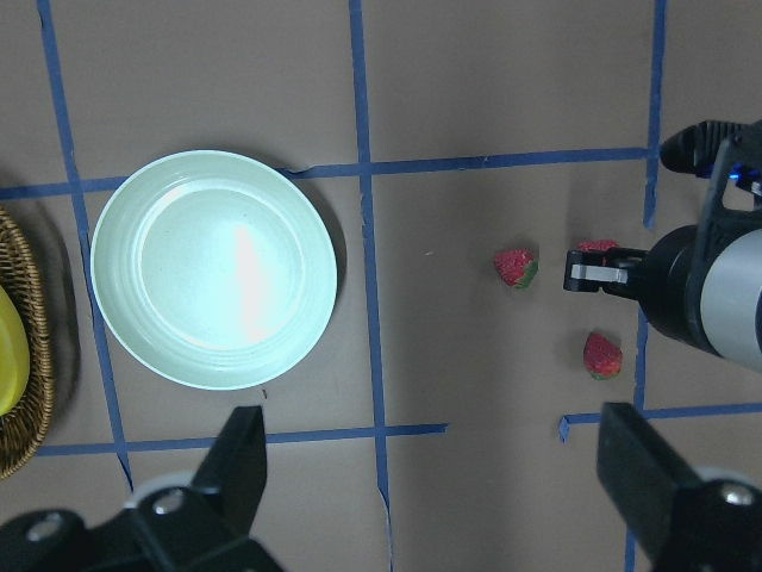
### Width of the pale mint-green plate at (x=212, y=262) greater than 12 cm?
Yes.

